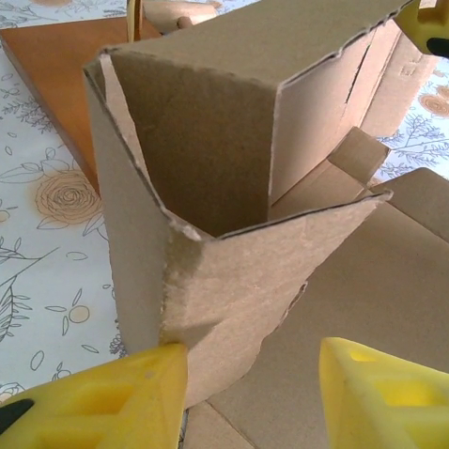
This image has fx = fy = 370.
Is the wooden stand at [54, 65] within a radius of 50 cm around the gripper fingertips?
yes
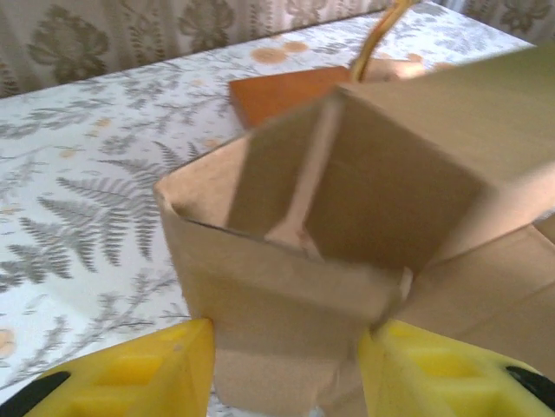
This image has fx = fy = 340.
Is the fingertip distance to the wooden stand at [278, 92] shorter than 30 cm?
yes
